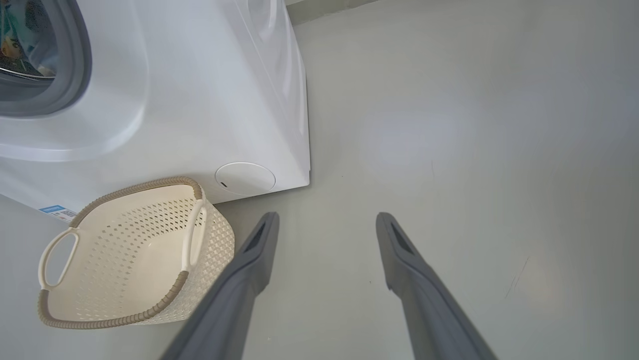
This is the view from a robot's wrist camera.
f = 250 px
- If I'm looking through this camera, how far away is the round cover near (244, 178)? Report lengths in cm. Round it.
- 47 centimetres.
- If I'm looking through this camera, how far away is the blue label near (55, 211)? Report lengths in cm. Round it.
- 50 centimetres.
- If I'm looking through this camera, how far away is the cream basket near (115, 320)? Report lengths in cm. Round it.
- 28 centimetres.
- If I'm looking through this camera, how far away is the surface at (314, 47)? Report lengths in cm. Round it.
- 82 centimetres.
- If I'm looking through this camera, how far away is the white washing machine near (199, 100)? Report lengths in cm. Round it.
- 31 centimetres.
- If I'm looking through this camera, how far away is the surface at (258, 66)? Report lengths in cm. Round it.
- 31 centimetres.
